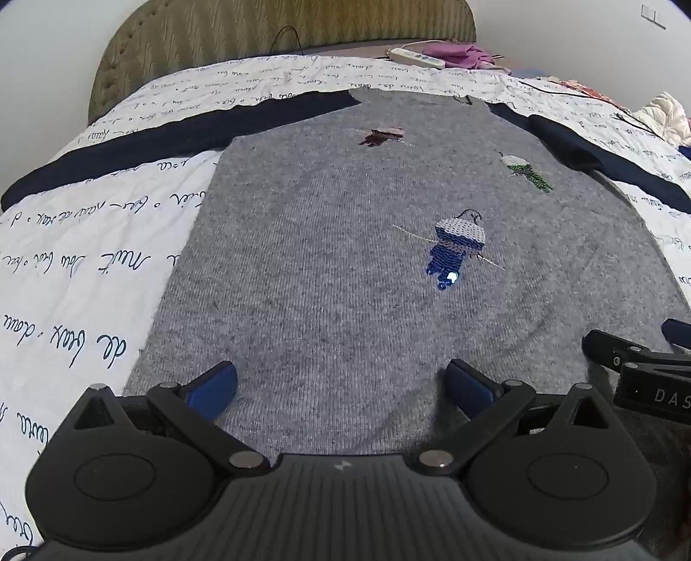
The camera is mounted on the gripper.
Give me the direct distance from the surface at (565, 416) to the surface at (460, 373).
approx. 55 mm
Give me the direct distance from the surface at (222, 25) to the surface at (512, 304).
approx. 1027 mm
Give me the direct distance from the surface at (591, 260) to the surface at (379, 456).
approx. 226 mm
